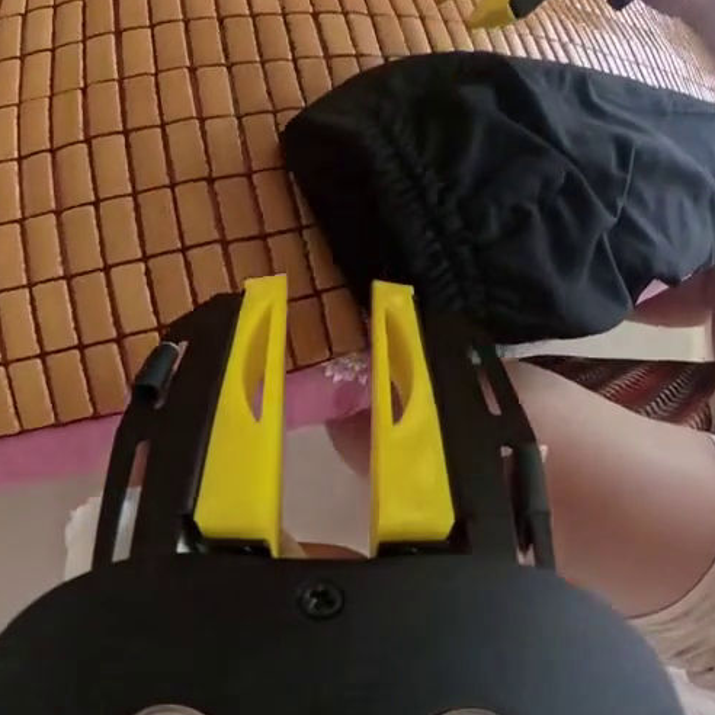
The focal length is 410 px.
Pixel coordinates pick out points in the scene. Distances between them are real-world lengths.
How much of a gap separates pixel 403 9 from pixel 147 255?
0.310 metres

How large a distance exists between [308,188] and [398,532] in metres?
0.232

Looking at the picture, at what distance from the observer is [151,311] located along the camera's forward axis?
231 millimetres

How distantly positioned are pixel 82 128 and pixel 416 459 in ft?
0.925

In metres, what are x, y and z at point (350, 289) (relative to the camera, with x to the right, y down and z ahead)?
(-0.004, -0.046, 0.274)

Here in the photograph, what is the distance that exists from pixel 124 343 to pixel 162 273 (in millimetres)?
50

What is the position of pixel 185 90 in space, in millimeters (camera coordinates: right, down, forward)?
(-119, -179, 223)

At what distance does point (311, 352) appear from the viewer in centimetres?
26.8

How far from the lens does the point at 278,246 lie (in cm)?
25.5

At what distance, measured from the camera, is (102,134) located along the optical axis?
207mm

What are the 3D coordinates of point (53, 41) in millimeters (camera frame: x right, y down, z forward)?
(-226, -219, 183)

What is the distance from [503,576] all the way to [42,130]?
0.321 meters

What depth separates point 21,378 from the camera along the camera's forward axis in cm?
20.3

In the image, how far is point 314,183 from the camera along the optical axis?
24.6 centimetres

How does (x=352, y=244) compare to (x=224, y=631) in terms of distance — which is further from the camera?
(x=352, y=244)

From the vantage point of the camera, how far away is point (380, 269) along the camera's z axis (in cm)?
25.1

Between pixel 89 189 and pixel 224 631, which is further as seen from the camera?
pixel 89 189

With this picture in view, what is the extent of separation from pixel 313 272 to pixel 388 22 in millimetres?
238

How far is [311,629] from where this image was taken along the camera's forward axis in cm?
5.0

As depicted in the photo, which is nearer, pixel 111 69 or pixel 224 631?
pixel 224 631

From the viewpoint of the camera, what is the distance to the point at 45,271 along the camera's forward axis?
0.205 m
